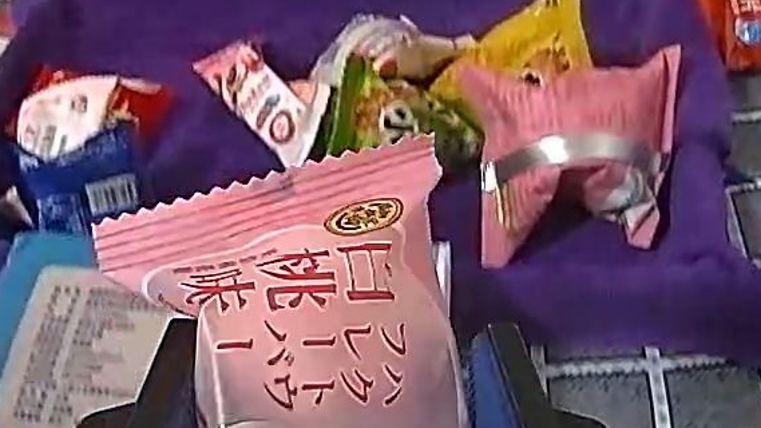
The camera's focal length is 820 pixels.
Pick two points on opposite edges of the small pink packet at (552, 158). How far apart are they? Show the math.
Real size ≈ 7.3 cm
Endpoints: (483, 165), (670, 147)
Size in pixels = √((670 - 483)² + (165 - 147)²) = 188 px
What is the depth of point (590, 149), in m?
0.283
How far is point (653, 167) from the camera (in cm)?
29.6
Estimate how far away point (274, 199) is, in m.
0.119
